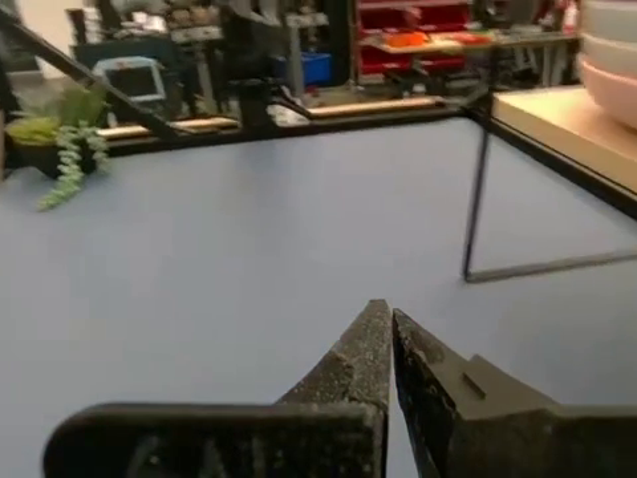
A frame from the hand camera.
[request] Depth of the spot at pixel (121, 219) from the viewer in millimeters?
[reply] 490 mm.
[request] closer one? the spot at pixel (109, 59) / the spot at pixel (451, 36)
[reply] The spot at pixel (109, 59).
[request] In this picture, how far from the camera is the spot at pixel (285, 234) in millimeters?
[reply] 431 mm.
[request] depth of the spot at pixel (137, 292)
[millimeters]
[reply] 365 mm.
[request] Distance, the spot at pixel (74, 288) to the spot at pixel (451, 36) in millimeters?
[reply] 3312 mm.
